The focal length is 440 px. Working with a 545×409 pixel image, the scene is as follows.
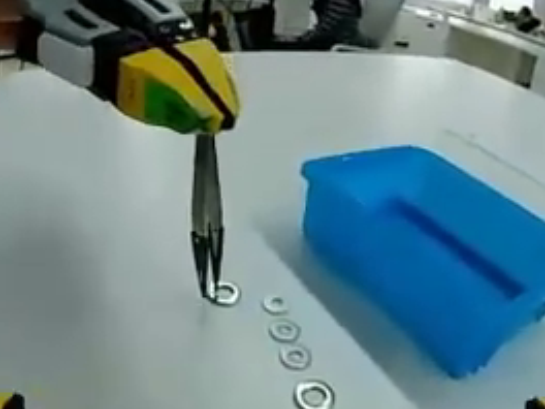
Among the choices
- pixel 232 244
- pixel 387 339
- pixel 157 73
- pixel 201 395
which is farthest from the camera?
pixel 232 244

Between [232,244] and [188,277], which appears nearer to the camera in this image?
[188,277]

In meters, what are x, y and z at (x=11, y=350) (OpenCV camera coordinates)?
(-0.134, 0.074, 0.186)

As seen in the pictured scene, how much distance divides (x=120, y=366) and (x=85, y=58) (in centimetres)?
14.3

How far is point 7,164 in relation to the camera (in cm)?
35.2

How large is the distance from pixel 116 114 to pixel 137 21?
310mm

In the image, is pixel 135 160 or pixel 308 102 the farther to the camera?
pixel 308 102

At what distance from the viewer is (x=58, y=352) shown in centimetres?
19.2

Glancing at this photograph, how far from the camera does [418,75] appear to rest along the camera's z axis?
0.852m

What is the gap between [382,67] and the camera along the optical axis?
87.5 cm

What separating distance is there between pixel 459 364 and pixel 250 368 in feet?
0.350

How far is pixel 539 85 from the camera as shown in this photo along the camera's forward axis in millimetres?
2295

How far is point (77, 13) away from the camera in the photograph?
0.582 ft

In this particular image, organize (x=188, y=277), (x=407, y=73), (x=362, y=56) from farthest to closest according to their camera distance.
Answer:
(x=362, y=56), (x=407, y=73), (x=188, y=277)

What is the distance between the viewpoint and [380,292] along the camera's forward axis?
9.65 inches

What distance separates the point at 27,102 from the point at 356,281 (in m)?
0.484

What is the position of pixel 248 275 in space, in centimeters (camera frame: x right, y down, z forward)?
(-1.5, 4.4, 26.4)

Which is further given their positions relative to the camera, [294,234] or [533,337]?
[294,234]

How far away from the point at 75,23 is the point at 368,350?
218mm

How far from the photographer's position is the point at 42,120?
45.0 cm

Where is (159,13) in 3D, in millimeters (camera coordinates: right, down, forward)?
(-57, -96, 199)

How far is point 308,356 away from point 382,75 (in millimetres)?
702

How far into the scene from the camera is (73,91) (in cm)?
55.2
